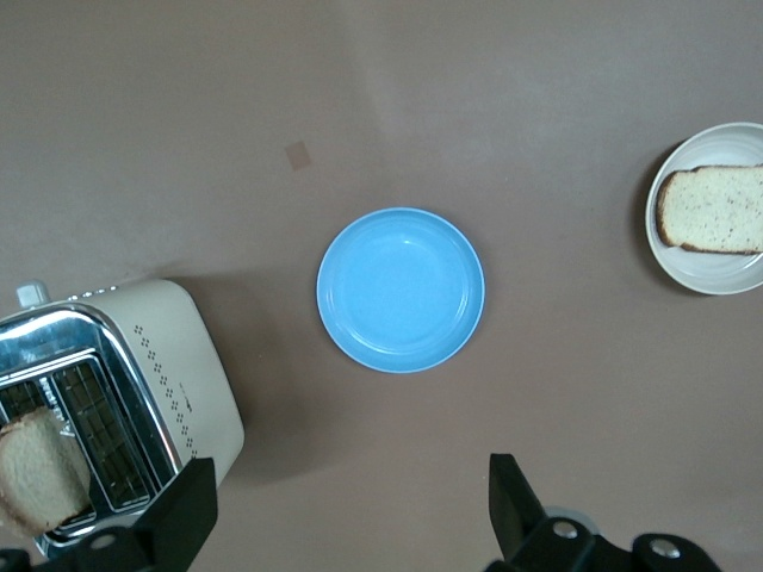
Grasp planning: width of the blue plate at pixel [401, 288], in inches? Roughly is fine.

In reality, the blue plate at pixel [401, 288] is 8 in wide.

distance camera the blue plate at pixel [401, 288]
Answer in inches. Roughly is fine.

The range from the camera to the blue plate at pixel [401, 288] is 22 in.

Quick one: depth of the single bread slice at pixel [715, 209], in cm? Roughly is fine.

The camera is separated from the single bread slice at pixel [715, 209] by 54 cm.

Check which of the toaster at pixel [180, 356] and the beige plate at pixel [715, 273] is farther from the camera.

When the toaster at pixel [180, 356] and the beige plate at pixel [715, 273] are compared by camera distance, the farther is the beige plate.

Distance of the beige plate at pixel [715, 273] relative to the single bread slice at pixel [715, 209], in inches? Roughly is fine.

The real-world distance between the single bread slice at pixel [715, 209] and the beige plate at pixel [715, 273] is approximately 3 in.

